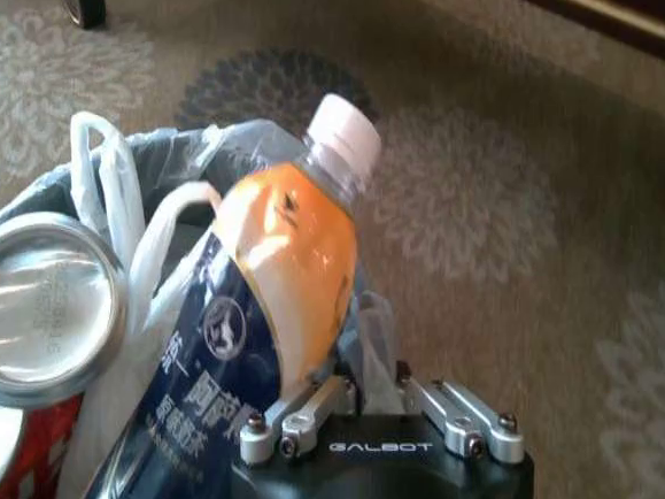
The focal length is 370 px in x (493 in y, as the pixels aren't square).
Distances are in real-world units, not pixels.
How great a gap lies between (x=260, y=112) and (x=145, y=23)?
1.112 ft

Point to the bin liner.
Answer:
(105,187)

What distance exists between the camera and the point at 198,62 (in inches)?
29.61

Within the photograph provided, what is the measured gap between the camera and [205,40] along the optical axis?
31.34 inches

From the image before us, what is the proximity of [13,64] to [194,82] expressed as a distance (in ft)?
1.060

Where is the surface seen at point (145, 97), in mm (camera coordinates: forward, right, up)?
(680, -333, 203)

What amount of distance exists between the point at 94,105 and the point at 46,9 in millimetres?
306

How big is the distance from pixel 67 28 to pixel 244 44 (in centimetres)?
35.2

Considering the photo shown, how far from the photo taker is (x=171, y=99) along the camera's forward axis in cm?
68.3

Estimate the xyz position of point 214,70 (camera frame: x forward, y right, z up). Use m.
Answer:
(0.740, -0.230, 0.261)

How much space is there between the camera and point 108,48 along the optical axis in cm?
75.1

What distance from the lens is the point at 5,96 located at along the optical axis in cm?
66.5

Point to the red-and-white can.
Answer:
(43,314)

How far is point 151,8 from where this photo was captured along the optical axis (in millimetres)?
854

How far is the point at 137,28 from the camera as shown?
2.631 feet

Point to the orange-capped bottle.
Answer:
(267, 301)

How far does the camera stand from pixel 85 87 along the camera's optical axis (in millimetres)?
686
